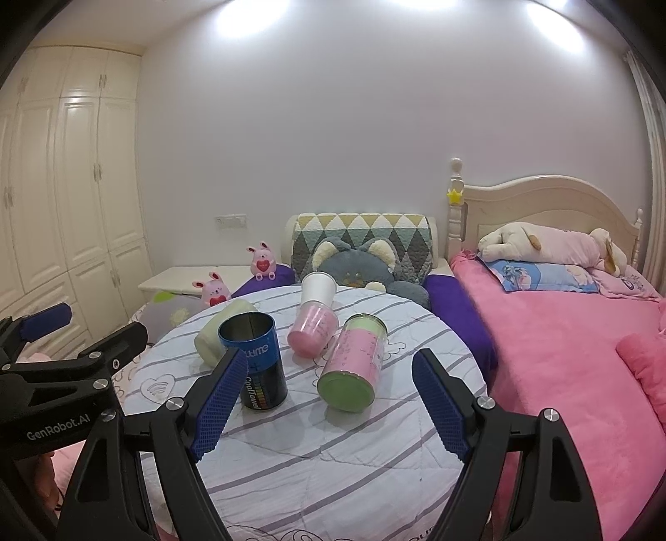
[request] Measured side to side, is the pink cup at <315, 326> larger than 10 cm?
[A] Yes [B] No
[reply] B
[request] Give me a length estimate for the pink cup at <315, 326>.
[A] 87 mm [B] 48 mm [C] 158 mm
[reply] A
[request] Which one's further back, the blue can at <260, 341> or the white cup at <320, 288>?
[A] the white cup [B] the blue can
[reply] A
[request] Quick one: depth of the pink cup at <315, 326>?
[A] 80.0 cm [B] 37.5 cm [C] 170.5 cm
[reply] B
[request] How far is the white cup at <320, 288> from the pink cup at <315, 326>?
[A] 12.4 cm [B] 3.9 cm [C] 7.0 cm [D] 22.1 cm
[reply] A
